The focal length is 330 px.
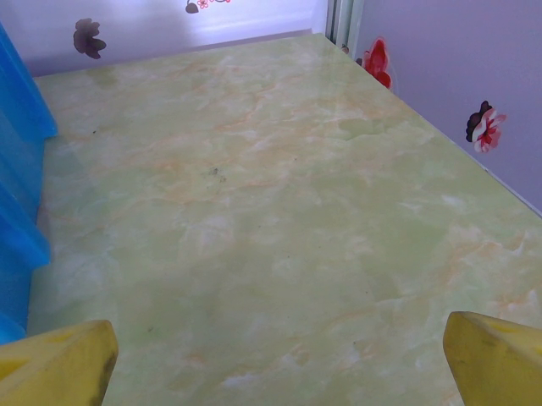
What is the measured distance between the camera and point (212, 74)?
0.349 meters

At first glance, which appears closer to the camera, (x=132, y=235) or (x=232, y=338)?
(x=232, y=338)

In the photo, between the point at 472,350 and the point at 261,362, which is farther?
the point at 261,362

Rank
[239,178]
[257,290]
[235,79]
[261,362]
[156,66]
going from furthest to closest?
1. [156,66]
2. [235,79]
3. [239,178]
4. [257,290]
5. [261,362]

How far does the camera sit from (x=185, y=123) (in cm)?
28.7

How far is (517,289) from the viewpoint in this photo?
0.176 meters

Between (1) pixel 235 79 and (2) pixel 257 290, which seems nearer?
(2) pixel 257 290

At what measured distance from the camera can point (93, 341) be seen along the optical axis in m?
0.084

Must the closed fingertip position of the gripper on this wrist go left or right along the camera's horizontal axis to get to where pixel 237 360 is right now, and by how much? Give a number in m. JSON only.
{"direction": "left", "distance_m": 0.019}

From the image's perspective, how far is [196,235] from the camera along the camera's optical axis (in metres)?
0.204

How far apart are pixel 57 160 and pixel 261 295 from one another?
0.200m

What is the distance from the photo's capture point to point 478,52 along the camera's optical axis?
0.966 feet

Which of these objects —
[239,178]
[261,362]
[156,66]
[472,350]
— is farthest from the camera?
[156,66]

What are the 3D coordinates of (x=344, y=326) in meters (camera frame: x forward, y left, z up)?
(0.164, -0.035, -0.062)

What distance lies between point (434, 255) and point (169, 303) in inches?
5.96

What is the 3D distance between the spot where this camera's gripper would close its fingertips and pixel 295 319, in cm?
7.8

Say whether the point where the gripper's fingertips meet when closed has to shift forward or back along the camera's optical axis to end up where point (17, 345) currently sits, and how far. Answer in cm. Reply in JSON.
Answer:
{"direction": "back", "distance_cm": 1.7}

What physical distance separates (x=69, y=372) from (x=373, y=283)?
146 millimetres

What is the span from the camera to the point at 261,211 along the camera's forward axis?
0.712 ft

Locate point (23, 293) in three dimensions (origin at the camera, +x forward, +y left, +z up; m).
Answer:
(0.170, 0.130, -0.047)

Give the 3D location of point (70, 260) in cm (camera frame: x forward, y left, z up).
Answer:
(19.2, 11.9, -3.4)

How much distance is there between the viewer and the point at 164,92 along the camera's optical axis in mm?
325

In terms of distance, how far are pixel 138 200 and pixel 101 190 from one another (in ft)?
0.102

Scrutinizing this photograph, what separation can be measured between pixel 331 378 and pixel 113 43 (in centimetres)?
40.9

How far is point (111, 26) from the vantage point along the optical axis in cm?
36.6

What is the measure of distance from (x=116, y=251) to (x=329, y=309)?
0.421 ft

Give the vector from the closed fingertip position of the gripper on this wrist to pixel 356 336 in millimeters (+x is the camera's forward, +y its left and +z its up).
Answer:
(68, -39, -28)
